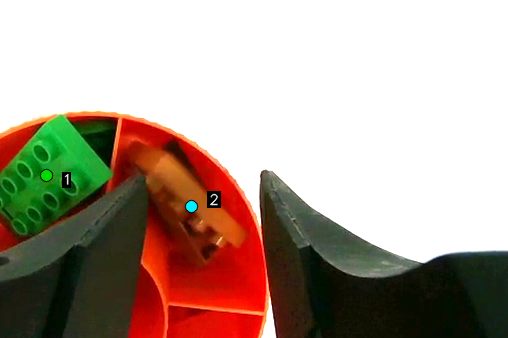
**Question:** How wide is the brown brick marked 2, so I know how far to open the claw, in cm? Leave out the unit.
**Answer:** 2.3

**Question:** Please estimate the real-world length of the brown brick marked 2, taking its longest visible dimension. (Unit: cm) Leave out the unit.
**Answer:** 5.7

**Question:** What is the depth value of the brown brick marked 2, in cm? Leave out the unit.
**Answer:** 18.0

